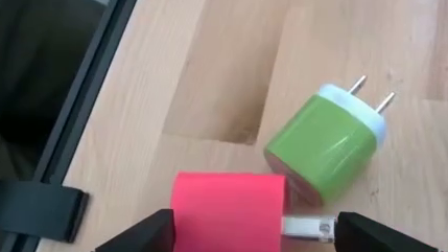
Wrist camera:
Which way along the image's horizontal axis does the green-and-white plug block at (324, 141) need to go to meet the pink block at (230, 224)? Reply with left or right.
left
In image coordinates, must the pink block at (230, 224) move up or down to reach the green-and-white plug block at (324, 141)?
up
